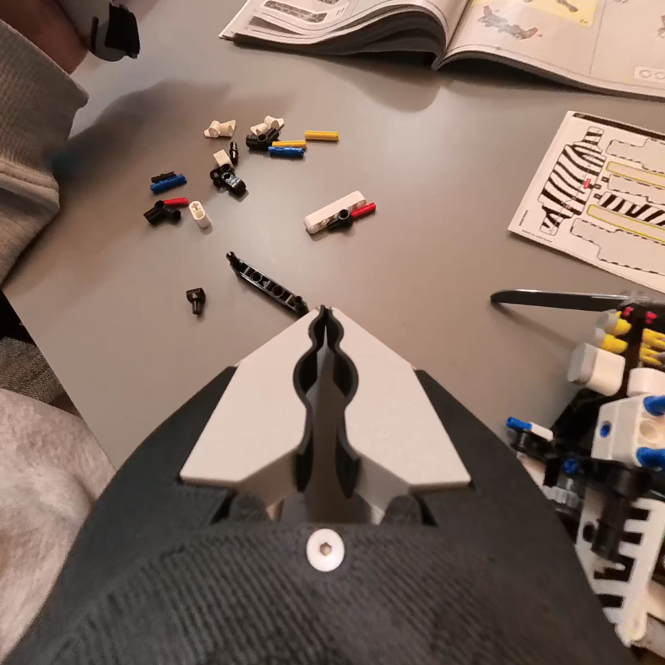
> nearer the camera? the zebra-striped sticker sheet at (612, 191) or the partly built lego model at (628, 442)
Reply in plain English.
Looks like the partly built lego model.
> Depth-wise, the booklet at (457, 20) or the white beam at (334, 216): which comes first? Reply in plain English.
It looks like the white beam is nearer.
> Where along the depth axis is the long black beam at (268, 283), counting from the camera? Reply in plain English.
I'd estimate 17.1 cm.
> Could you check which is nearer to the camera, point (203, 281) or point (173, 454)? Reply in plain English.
Point (173, 454) is in front.
